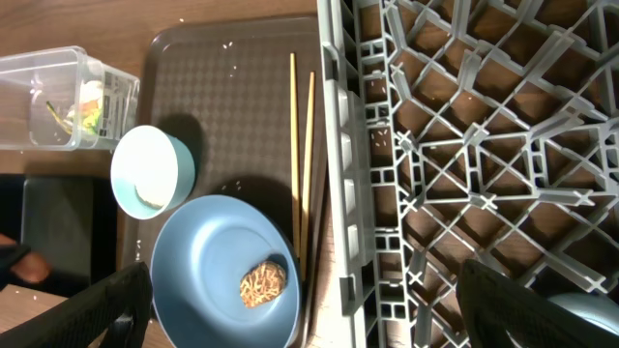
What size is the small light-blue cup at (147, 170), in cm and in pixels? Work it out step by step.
Actual size ~ 12.1 cm
Opposite edges: (112, 186), (190, 151)
Apparent size = sqrt((190 - 112)**2 + (186 - 151)**2) = 85 px
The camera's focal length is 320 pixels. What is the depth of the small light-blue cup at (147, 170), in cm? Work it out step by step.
Distance = focal length * actual size / apparent size = 320 * 12.1 / 85 = 45.6 cm
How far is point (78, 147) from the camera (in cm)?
40.0
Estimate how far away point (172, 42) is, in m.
0.453
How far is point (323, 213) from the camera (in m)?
0.355
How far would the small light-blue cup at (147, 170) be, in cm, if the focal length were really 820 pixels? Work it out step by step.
Distance = focal length * actual size / apparent size = 820 * 12.1 / 85 = 116.7 cm
